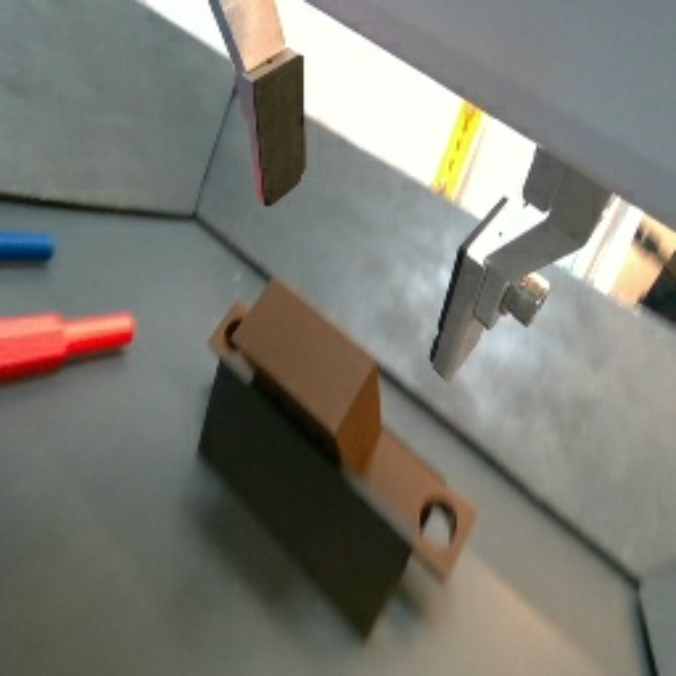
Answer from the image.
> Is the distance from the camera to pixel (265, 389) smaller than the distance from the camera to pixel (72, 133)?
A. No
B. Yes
B. Yes
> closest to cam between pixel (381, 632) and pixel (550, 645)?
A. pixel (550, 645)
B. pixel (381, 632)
B. pixel (381, 632)
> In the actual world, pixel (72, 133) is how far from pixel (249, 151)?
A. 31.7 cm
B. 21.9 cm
B. 21.9 cm
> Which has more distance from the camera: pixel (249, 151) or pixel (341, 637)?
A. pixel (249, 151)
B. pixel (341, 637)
A. pixel (249, 151)
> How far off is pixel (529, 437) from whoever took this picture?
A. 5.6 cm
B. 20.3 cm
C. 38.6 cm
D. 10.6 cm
C. 38.6 cm
